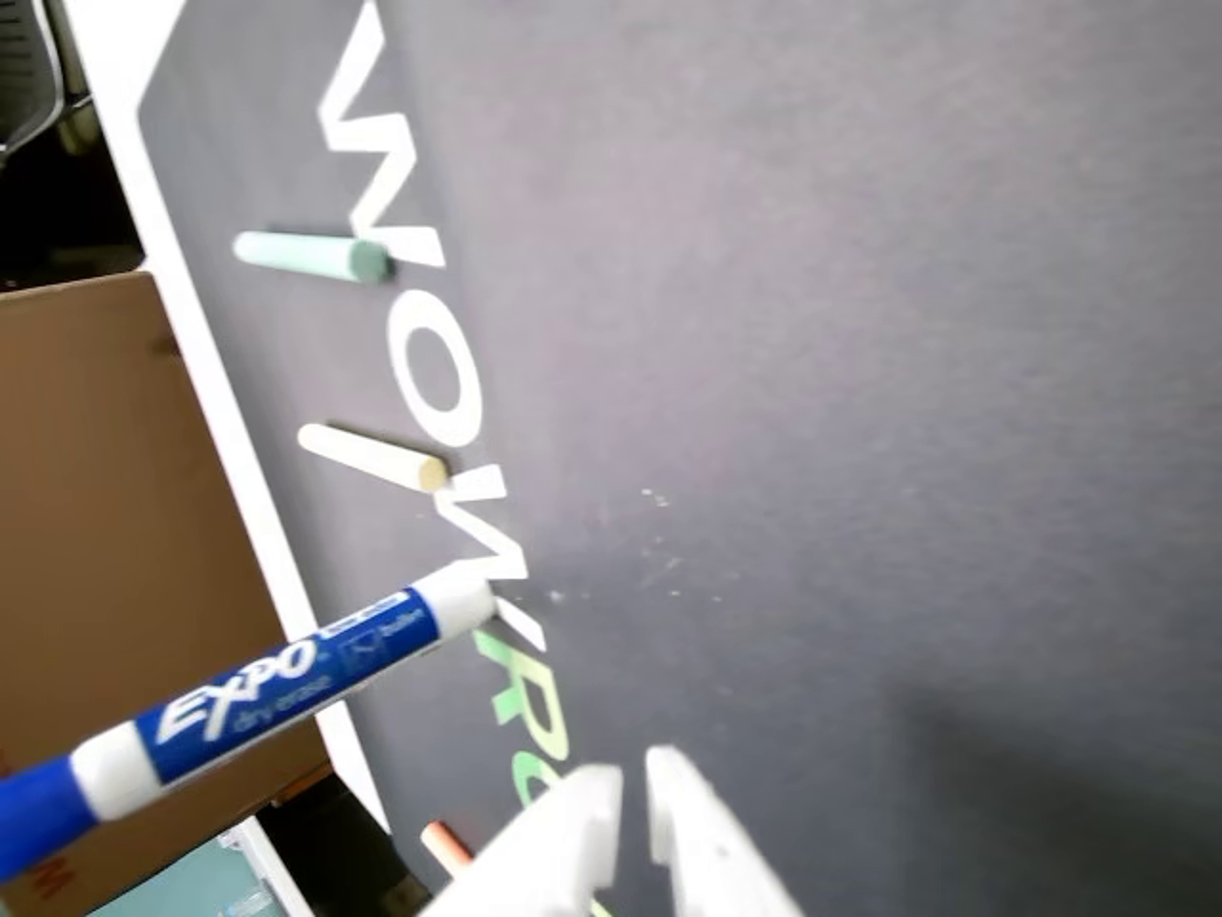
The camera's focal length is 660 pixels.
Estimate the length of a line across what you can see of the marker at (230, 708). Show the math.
True span ≈ 1.6 cm
Edge pixels: (214, 679), (249, 743)
Span in the image = √((249 − 214)² + (743 − 679)²) = 73 px
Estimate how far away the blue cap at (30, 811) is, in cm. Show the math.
True span ≈ 1.6 cm
Edge pixels: (14, 776), (49, 852)
Span in the image = √((49 − 14)² + (852 − 776)²) = 84 px
Depth = focal length × true span / span in the image = 660 × 1.6 / 84 = 12.6 cm
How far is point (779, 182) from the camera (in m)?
0.082
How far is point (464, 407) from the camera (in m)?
0.157
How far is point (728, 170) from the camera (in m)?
0.086
